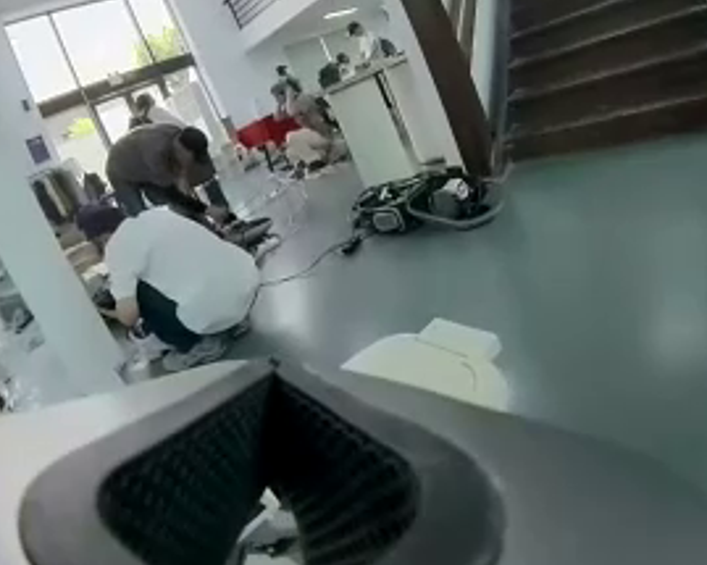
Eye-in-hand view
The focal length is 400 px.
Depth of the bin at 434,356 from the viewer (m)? 0.55
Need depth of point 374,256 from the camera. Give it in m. 1.82
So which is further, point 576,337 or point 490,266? point 490,266
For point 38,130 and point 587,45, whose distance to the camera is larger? point 38,130
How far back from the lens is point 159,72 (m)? 6.44
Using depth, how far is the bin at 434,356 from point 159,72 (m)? 8.17
